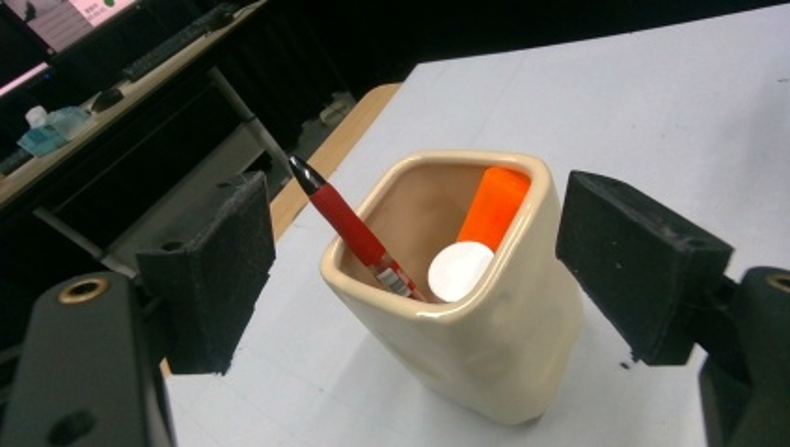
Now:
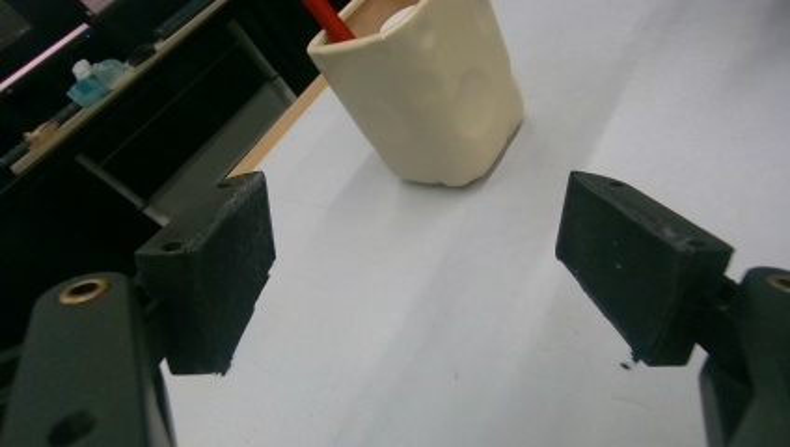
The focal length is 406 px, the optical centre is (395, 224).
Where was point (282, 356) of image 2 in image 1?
out of view
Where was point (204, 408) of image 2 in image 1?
out of view
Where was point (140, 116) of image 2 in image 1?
[103, 159]
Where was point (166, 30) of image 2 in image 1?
[136, 72]
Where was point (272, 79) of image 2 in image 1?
[249, 120]
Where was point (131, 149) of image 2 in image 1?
[90, 195]
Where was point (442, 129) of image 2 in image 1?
[502, 390]
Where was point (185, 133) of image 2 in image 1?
[152, 176]
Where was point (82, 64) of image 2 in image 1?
[38, 111]
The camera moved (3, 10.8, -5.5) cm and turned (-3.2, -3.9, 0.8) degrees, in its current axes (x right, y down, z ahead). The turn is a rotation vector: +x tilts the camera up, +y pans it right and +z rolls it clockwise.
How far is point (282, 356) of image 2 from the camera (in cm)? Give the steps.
Match in image 1: out of view, so can't triangulate
Estimated depth ≈ 24.0 cm
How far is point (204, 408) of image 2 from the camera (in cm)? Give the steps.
Match in image 1: out of view, so can't triangulate
Estimated depth ≈ 24.3 cm
